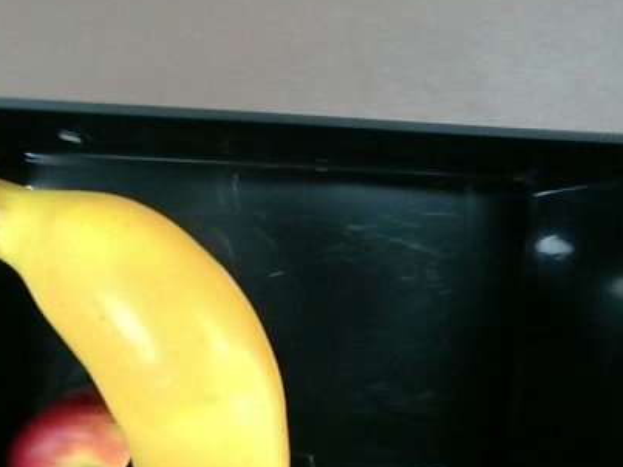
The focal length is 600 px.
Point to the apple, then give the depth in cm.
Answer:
[68, 463], 25.2 cm

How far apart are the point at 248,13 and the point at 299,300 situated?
156 millimetres

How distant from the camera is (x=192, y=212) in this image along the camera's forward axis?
0.322 m

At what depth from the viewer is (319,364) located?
0.335 meters

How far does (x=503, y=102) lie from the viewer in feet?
1.136

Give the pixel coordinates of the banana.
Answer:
[164, 354]

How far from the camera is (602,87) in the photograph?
1.163 feet

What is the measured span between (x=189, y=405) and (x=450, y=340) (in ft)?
0.815

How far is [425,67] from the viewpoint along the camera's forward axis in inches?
13.36

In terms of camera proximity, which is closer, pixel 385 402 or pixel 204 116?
pixel 204 116

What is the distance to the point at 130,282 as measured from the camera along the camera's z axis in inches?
4.85

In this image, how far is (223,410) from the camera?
0.123 metres

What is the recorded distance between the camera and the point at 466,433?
34.8 centimetres

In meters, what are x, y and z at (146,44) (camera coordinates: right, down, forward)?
(-0.088, -0.099, 0.317)

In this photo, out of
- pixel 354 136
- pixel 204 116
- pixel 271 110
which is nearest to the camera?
pixel 204 116

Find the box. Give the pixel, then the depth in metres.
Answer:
(424,293), 0.343 metres

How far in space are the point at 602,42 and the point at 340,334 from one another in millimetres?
216

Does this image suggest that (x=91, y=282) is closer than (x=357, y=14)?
Yes

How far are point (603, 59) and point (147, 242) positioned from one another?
0.314 meters

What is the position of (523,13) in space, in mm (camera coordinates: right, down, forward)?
(114, -119, 346)
